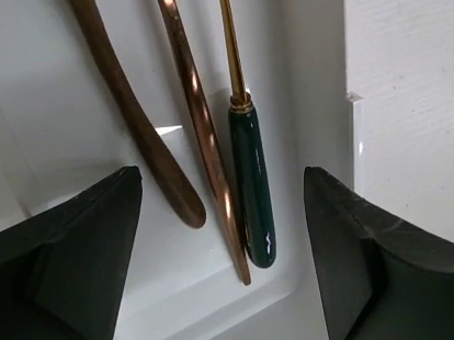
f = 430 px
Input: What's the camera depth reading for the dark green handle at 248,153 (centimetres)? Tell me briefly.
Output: Estimated at 16.1 cm.
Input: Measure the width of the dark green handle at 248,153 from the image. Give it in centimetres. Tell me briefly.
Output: The dark green handle at 248,153: about 1.2 cm.
